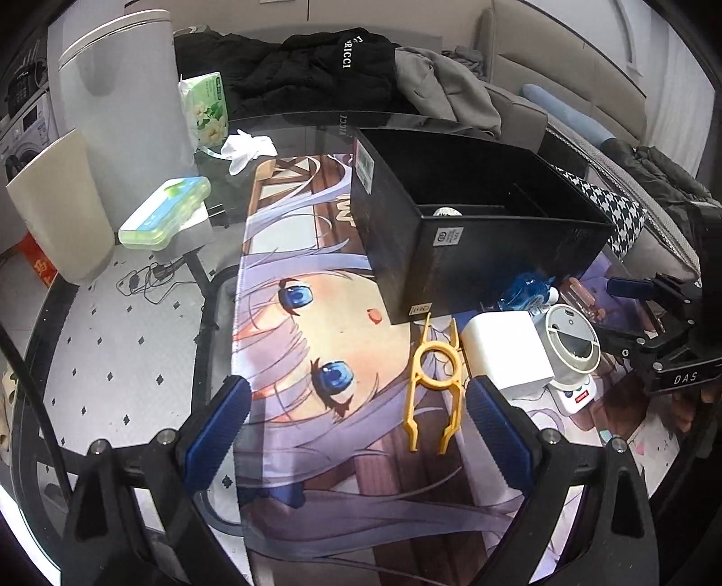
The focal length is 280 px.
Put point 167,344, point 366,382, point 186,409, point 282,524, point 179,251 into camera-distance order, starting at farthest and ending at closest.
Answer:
1. point 167,344
2. point 186,409
3. point 179,251
4. point 366,382
5. point 282,524

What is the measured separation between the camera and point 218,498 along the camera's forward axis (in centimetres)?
9.1

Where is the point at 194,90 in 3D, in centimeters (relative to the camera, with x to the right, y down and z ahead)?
(-22.0, -27.8, 23.9)

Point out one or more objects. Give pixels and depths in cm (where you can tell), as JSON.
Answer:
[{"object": "glass table", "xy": [136, 343]}, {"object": "black open box", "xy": [479, 226], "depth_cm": 11.1}, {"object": "green case", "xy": [167, 212], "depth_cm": 16.0}, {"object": "blue crumpled bottle", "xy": [526, 291], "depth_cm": 14.4}, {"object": "tissue pack", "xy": [205, 108], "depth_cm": 27.2}, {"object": "white block", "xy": [508, 356], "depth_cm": 12.0}]

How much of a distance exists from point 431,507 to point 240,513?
0.284 ft

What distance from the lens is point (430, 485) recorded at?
104mm

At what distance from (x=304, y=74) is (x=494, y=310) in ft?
2.757

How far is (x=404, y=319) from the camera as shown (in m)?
0.158

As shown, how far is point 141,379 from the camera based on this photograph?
0.521 meters

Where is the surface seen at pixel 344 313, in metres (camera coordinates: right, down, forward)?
(-0.009, 0.008, 0.162)

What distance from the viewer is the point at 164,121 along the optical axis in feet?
0.594

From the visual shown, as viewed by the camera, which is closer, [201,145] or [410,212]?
[410,212]

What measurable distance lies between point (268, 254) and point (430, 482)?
17.3cm

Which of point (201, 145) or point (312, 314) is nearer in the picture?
point (312, 314)

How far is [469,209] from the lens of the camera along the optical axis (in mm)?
241

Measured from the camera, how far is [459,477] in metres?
0.106

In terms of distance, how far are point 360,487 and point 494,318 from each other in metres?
0.107

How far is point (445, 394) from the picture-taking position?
0.134 meters
